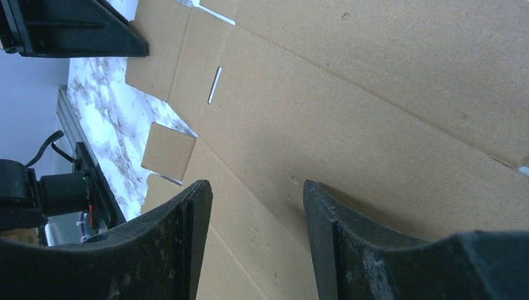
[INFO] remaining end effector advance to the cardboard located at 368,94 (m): 0.022
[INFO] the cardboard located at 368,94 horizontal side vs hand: right
